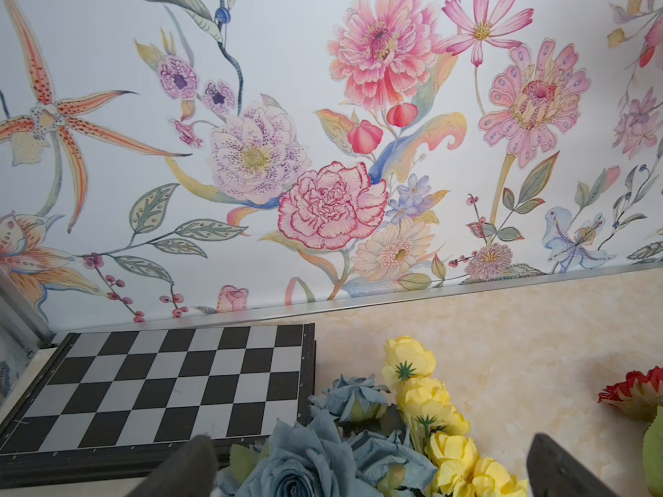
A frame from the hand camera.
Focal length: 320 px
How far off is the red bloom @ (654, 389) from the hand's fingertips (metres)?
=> That's about 0.435 metres.
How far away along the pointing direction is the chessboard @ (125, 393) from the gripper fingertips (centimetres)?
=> The chessboard @ (125, 393): 20.2 centimetres.
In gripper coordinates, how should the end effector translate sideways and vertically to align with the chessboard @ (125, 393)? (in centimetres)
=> Move the gripper 27.8 centimetres to the left and 18.8 centimetres down.
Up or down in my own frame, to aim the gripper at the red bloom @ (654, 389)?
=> For pointing at the red bloom @ (654, 389), the required vertical shift in the end effector's frame is down.
